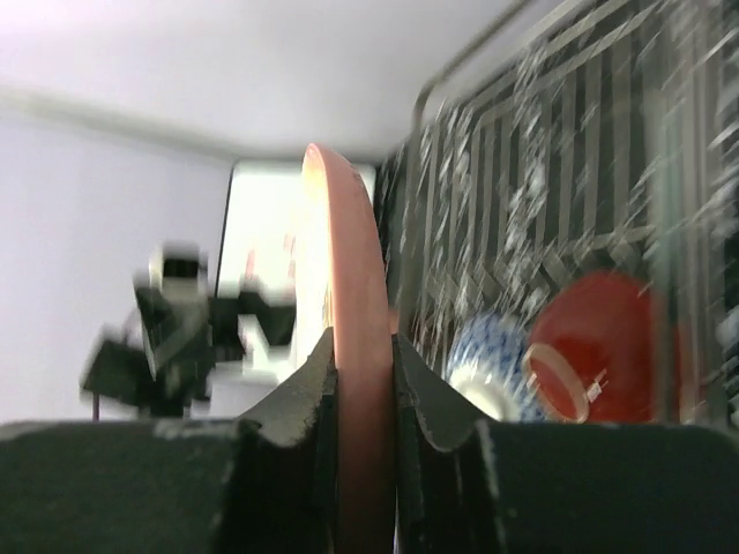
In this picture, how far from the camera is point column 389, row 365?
~10.6 centimetres
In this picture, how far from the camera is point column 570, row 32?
~49.0 centimetres
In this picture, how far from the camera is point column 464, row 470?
~3.8 centimetres
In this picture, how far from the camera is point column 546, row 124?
~50.6 centimetres
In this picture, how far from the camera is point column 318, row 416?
~7.9 centimetres
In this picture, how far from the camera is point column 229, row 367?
~44.7 centimetres
